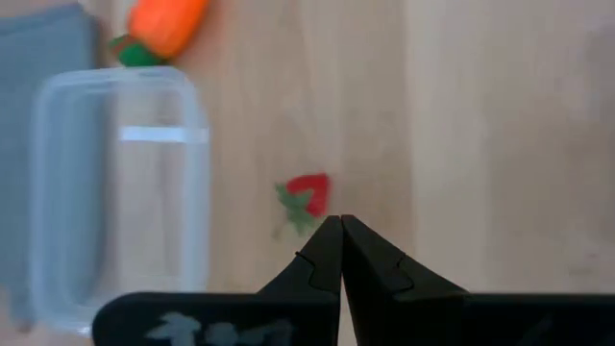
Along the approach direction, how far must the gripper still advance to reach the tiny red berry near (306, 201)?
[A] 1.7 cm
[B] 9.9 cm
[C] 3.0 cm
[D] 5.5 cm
[B] 9.9 cm
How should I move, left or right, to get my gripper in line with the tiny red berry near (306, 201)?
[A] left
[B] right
[A] left
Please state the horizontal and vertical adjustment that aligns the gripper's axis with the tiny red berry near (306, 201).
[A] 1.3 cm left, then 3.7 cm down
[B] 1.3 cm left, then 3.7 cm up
[A] 1.3 cm left, then 3.7 cm down
